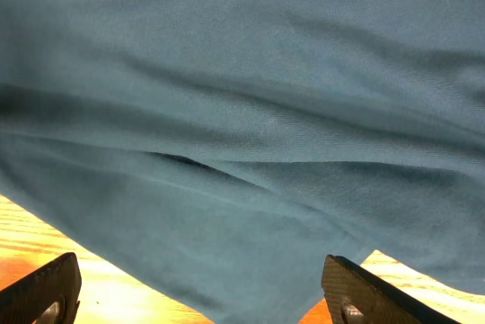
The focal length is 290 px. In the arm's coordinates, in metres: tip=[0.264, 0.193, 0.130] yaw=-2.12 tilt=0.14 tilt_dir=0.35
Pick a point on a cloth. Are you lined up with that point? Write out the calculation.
Cloth: at (237, 138)
Where the gripper would land: (228, 145)
Error right in the image ≈ 0.007 m
Error up in the image ≈ 0.006 m
Image right, in the arm's axes = (cos(yaw), sin(yaw)) = (cos(-2.12), sin(-2.12)) = (-0.522, -0.853)
Image up, in the arm's axes = (-sin(yaw), cos(yaw)) = (0.853, -0.522)
Move = error right × image right + error up × image up = 0.007 × (-0.522, -0.853) + 0.006 × (0.853, -0.522) = (0.001, -0.009) m
New position = tip + move = (0.264, 0.193) + (0.001, -0.009) = (0.265, 0.184) m
Distance to move = √(0.001² + (-0.009)²) = 0.009 m
Lined up (within 0.02 m)? 0.009 < 0.02, so yes
